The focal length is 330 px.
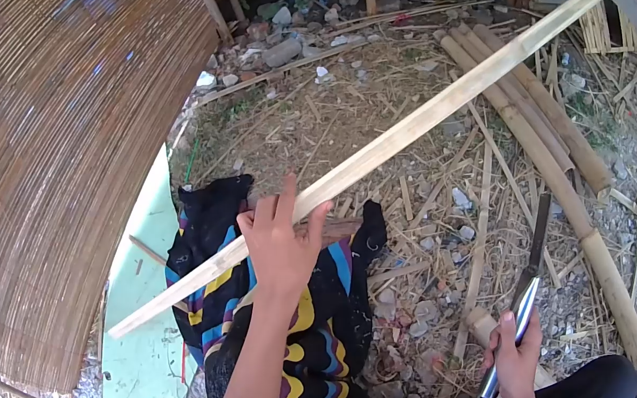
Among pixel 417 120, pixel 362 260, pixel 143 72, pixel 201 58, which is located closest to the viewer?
pixel 417 120

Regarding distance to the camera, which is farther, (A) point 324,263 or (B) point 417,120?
(A) point 324,263

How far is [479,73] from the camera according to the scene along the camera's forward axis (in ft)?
1.021

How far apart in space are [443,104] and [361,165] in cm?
11.5

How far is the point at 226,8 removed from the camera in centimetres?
203.0

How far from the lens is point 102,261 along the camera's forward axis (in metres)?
1.102

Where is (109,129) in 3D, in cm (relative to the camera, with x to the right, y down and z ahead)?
(-82.5, -26.2, 108.2)

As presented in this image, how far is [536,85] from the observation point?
1068 millimetres

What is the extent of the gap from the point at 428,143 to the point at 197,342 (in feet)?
3.469

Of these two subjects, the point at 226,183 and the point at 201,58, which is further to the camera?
the point at 201,58

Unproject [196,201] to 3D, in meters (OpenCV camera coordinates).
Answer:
(-0.453, 0.013, 1.157)

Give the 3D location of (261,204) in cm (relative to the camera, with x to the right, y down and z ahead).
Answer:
(-6.7, 0.7, 38.0)

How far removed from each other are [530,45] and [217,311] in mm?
1015

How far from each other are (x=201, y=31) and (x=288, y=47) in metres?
0.510

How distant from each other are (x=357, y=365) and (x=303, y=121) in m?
0.993

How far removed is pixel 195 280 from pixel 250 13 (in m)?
2.437

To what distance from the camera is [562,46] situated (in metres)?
1.275

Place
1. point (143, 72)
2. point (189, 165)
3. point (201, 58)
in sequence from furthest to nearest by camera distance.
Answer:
1. point (201, 58)
2. point (189, 165)
3. point (143, 72)

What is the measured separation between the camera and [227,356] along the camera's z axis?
0.409 meters

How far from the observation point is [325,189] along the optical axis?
1.221ft

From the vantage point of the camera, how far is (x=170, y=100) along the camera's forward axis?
1.423 m

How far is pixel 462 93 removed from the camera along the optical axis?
1.065 ft

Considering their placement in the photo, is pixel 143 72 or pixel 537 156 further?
pixel 143 72
